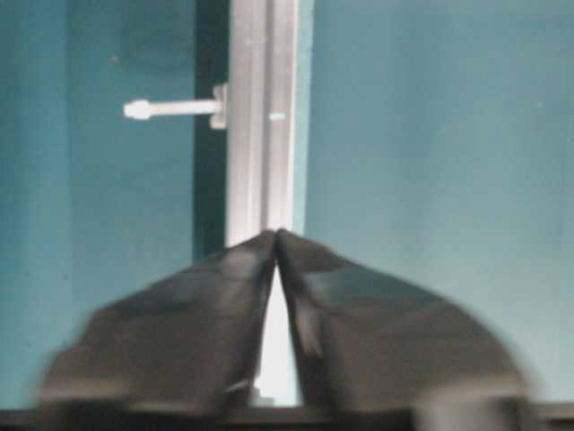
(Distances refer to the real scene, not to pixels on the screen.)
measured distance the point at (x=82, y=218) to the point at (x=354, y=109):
0.158m.
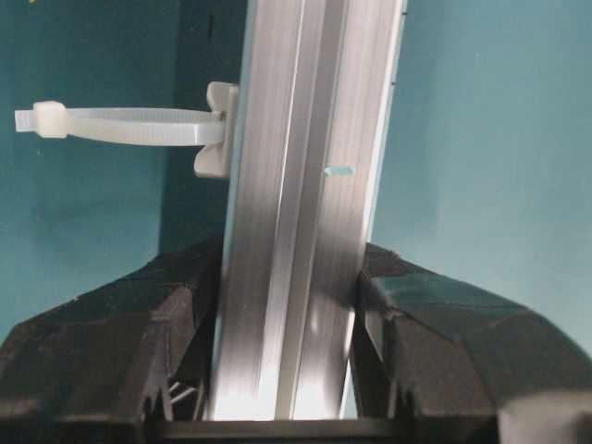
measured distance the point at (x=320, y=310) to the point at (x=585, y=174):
0.101m.
